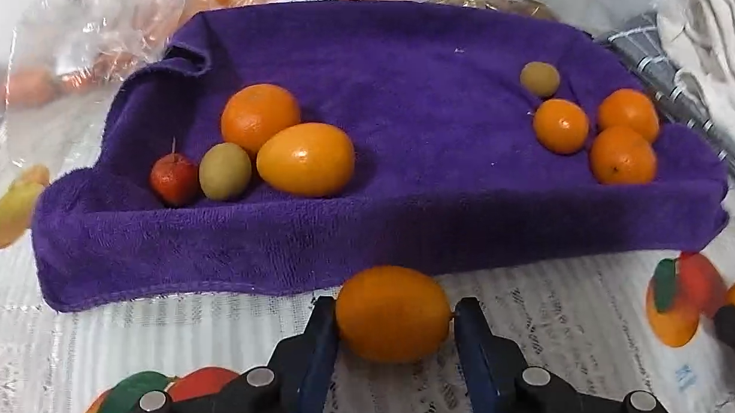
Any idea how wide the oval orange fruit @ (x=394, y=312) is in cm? Around 3.6 cm across.
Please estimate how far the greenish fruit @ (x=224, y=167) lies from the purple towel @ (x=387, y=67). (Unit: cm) Best guess: 14.4 cm.
